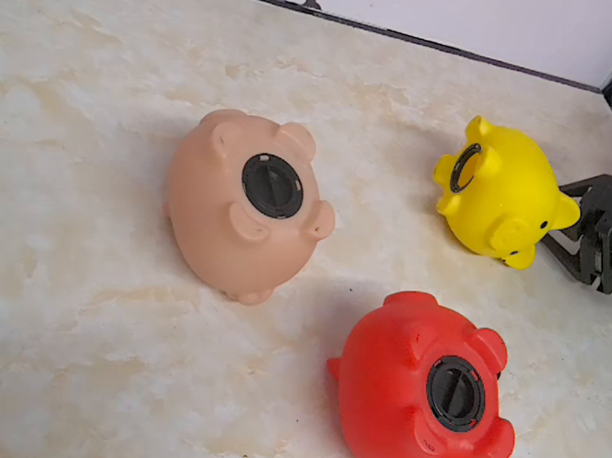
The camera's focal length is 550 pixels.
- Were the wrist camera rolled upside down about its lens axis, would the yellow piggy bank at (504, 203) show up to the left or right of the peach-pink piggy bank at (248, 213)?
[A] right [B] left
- [B]
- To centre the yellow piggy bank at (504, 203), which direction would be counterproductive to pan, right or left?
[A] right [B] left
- [B]
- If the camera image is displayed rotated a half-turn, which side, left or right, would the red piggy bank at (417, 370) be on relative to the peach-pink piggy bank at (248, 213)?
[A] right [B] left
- [B]
